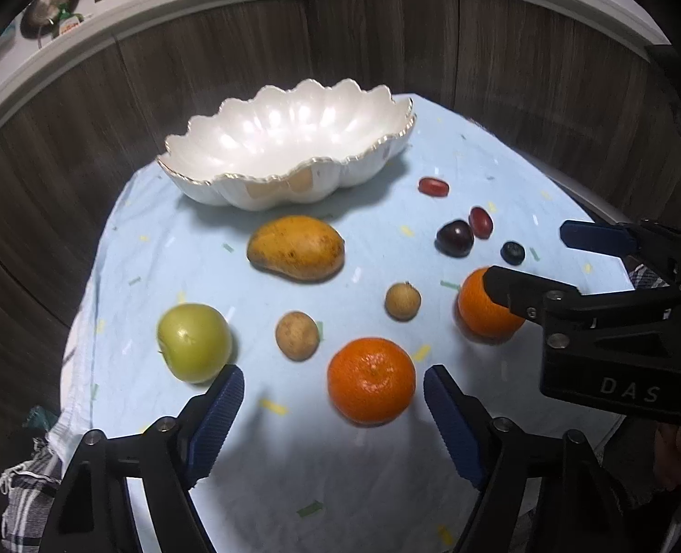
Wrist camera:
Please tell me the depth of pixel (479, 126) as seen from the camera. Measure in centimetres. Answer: 37.6
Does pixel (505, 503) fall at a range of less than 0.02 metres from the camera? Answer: no
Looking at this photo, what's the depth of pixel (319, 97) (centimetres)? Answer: 34.7
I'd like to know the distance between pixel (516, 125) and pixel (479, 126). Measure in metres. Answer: 0.101
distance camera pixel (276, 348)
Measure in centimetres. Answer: 16.8
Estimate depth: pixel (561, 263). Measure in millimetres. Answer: 192
